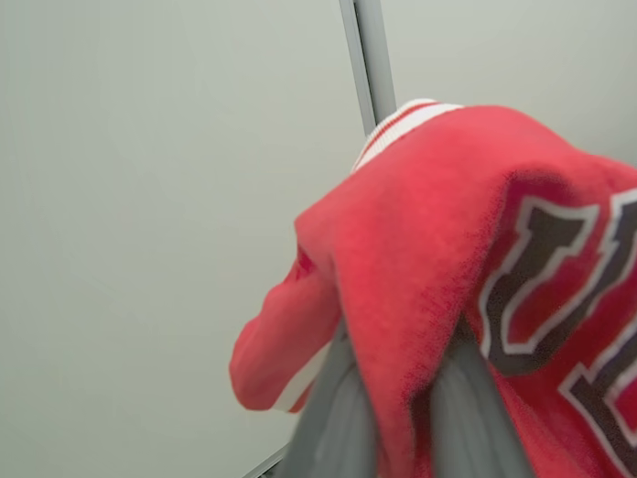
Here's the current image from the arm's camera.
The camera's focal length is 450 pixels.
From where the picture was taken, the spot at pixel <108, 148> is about 57.4 centimetres away.
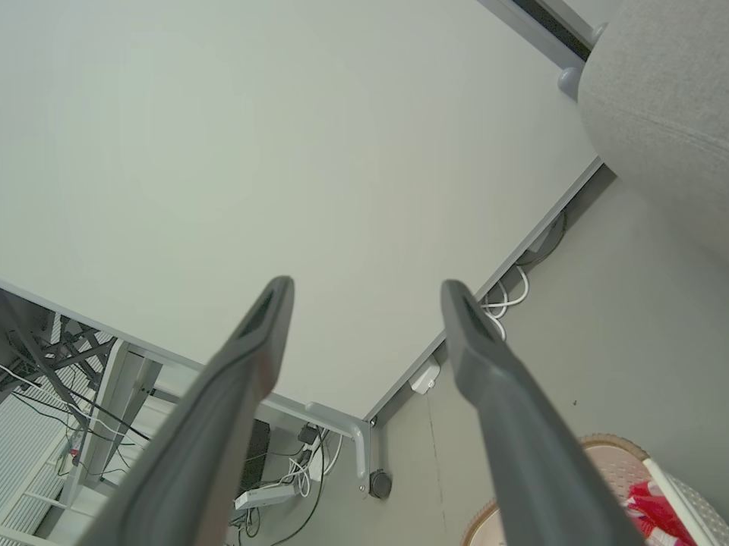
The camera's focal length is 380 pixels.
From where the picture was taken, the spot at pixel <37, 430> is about 198.9 centimetres away.
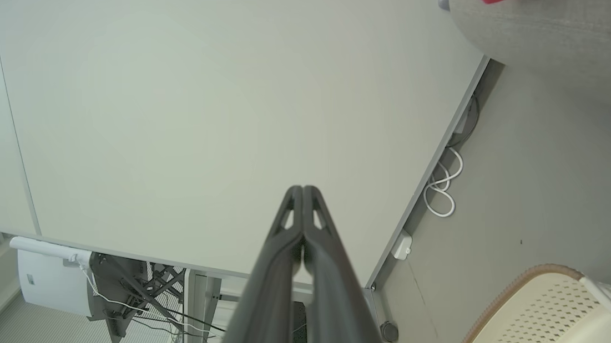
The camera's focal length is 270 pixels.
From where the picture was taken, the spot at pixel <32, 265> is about 99.5 centimetres away.
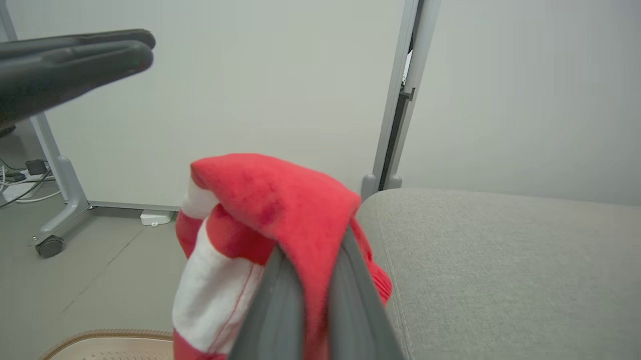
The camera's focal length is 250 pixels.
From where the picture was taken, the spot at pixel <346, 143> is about 70.5 centimetres away.
